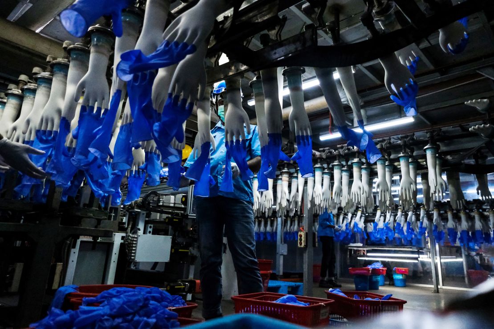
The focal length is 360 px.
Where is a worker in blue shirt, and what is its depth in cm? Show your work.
Location: (227, 218)
Endpoints: (221, 315), (223, 82)
Apparent size = √((223 − 221)² + (315 − 82)²) = 233 px
Actual size ≈ 145.1 cm
Distance from the camera = focal length × actual size / apparent size = 360 × 145.1 / 233 = 224.2 cm
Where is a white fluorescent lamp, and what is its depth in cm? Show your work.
Location: (371, 127)
Endpoints: (319, 139), (414, 119)
Apparent size = √((414 − 319)² + (139 − 119)²) = 97 px
Actual size ≈ 127.6 cm
Distance from the camera = focal length × actual size / apparent size = 360 × 127.6 / 97 = 473.6 cm
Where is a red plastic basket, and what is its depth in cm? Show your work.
Location: (362, 305)
Endpoints: (329, 305), (405, 302)
Apparent size = √((405 − 329)² + (305 − 302)²) = 76 px
Actual size ≈ 46.0 cm
Distance from the camera = focal length × actual size / apparent size = 360 × 46.0 / 76 = 217.9 cm
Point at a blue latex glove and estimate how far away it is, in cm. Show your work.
Location: (152, 60)
Endpoints: (116, 70), (194, 46)
Apparent size = √((194 − 116)² + (70 − 46)²) = 82 px
Actual size ≈ 23.3 cm
Distance from the camera = focal length × actual size / apparent size = 360 × 23.3 / 82 = 102.3 cm
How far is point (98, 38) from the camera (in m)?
1.513
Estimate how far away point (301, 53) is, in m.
1.333
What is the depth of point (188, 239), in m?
4.252
